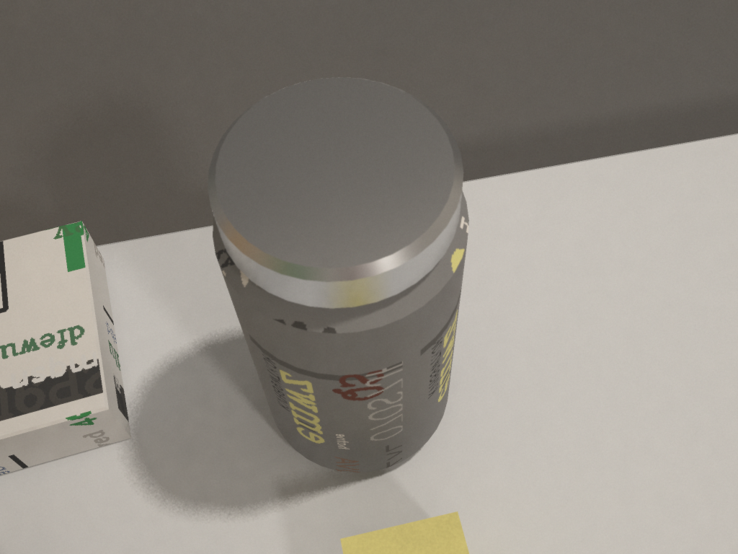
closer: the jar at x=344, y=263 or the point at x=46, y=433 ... The jar at x=344, y=263
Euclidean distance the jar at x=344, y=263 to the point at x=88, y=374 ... 131 mm
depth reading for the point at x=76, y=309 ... 276 mm
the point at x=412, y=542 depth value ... 228 mm
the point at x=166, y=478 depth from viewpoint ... 274 mm
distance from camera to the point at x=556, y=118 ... 472 mm
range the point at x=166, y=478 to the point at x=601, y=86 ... 313 mm
